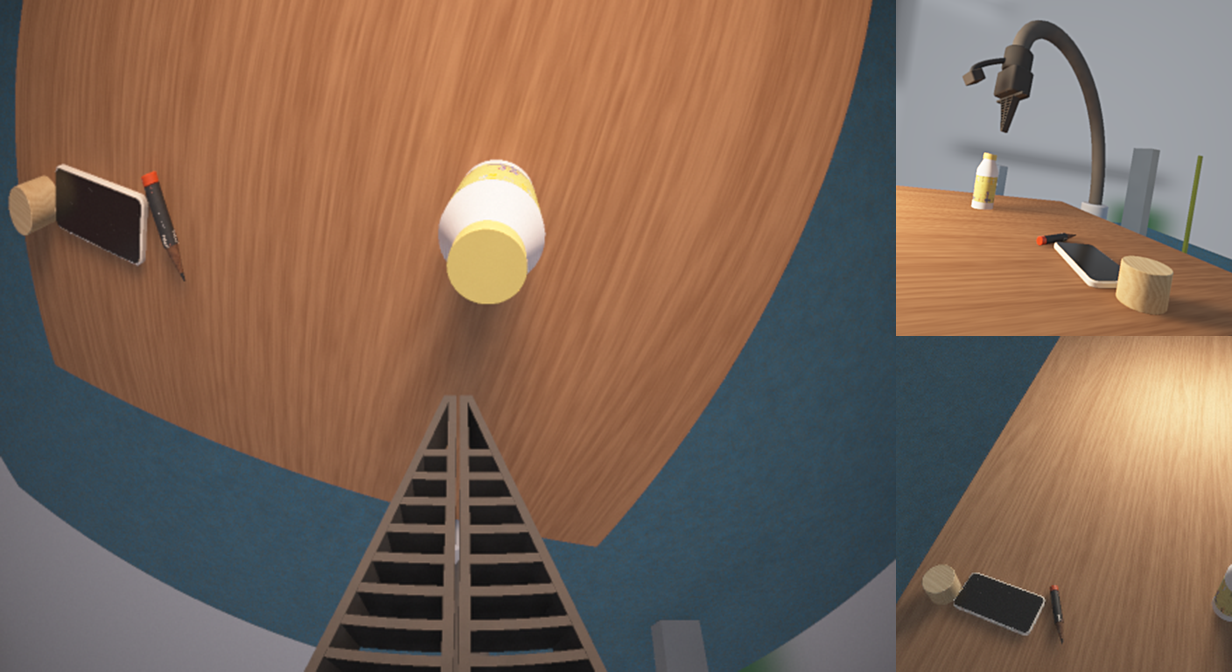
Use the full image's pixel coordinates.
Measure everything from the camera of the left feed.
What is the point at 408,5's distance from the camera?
213mm

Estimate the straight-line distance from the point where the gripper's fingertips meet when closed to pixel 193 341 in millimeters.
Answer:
347

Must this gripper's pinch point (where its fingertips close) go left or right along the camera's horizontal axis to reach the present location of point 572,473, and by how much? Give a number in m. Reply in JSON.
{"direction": "right", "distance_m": 0.113}

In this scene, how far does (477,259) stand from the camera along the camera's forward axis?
0.522ft

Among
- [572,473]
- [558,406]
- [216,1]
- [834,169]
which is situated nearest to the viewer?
[216,1]

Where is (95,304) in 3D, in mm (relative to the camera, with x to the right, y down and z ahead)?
(-383, -34, 366)

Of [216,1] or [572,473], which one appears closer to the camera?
[216,1]

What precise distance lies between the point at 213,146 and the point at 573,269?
278mm

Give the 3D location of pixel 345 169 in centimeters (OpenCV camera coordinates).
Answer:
(-6.9, -11.2, 27.2)

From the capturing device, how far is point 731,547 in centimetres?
186.8

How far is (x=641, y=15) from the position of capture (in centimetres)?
19.6

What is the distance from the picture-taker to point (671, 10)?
19.0cm

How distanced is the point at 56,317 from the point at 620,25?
640mm

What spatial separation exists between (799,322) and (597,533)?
1.367 metres

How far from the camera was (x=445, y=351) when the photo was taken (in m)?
0.334

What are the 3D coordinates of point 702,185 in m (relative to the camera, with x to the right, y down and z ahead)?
(0.168, -0.099, 0.243)

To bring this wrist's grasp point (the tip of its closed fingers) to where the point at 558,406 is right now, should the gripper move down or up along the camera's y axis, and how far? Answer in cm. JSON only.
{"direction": "down", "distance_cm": 3.5}

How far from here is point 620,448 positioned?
36.2 centimetres

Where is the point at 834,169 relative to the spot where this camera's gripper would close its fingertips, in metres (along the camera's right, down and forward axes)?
(1.231, -0.556, 0.808)

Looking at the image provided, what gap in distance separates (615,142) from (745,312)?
0.166 metres

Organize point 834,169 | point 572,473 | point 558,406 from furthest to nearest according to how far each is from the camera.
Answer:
point 834,169, point 572,473, point 558,406

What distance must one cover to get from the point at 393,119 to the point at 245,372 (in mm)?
260

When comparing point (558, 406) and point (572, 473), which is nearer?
point (558, 406)

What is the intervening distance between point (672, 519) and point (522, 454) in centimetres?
188.5

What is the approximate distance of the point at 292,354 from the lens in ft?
1.172

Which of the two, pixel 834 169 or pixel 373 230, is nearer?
pixel 373 230

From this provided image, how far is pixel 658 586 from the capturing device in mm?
2107
